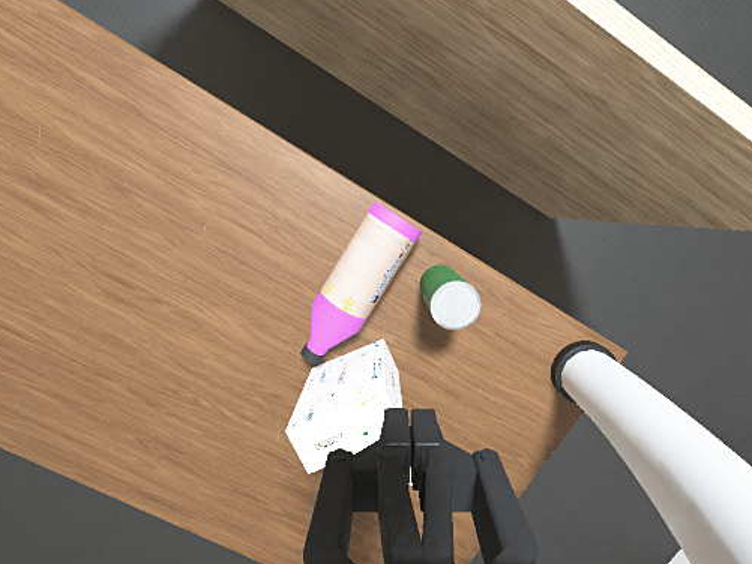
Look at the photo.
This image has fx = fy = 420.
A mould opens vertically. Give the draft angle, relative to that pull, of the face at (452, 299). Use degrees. 90 deg
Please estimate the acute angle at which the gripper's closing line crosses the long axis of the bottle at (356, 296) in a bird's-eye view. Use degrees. 59 deg
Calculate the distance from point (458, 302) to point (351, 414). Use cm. 15.7 cm
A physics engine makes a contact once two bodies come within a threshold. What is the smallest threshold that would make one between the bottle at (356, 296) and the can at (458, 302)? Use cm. 3.4 cm
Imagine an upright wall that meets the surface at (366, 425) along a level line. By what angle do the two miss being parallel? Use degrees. 90 deg
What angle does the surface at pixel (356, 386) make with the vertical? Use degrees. 0 deg
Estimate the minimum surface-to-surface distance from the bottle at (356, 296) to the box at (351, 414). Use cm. 1.1 cm
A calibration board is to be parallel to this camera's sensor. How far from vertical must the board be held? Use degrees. 80 deg
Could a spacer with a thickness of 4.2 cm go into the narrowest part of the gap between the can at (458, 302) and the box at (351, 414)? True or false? True
